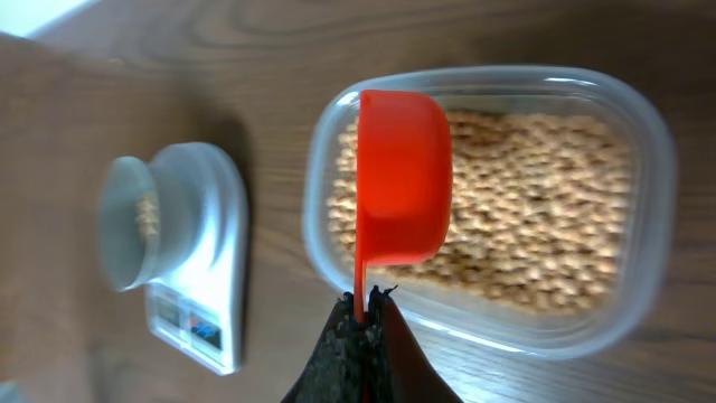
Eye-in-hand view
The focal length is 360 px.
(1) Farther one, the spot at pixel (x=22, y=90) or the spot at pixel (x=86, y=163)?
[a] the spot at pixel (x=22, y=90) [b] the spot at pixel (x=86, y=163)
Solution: [a] the spot at pixel (x=22, y=90)
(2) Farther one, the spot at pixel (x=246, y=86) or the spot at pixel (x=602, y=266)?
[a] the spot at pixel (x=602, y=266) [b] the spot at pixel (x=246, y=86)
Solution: [b] the spot at pixel (x=246, y=86)
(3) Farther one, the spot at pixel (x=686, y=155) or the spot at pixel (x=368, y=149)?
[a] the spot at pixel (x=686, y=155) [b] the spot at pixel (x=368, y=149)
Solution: [a] the spot at pixel (x=686, y=155)
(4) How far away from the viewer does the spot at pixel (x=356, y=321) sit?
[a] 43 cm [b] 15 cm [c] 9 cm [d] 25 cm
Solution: [c] 9 cm
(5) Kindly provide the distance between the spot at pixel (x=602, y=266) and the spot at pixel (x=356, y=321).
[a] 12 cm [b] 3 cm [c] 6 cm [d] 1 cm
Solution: [a] 12 cm
